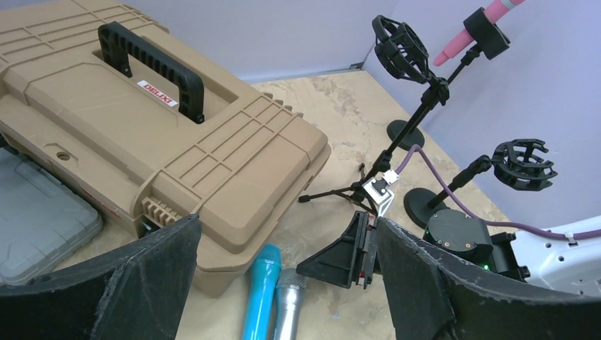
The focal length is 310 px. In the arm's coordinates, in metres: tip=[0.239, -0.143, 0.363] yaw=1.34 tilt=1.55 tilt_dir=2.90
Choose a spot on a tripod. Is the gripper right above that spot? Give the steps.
Tripod: at (434, 95)
Spot straight below the gripper: (248, 306)
Error right in the image ≈ 0.212 m
Error up in the image ≈ 0.271 m
Image right, in the arm's axes = (cos(yaw), sin(yaw)) = (cos(1.34), sin(1.34)) = (0.229, 0.973)
Image up, in the arm's axes = (-sin(yaw), cos(yaw)) = (-0.973, 0.229)
Move = error right × image right + error up × image up = 0.212 × (0.229, 0.973) + 0.271 × (-0.973, 0.229) = (-0.215, 0.268) m
Goal = tip + move = (0.239, -0.143) + (-0.215, 0.268) = (0.024, 0.125) m
Length of the move = √((-0.215)² + 0.268²) = 0.344 m
Lined up (within 0.02 m)? 0.344 ≥ 0.02, so no
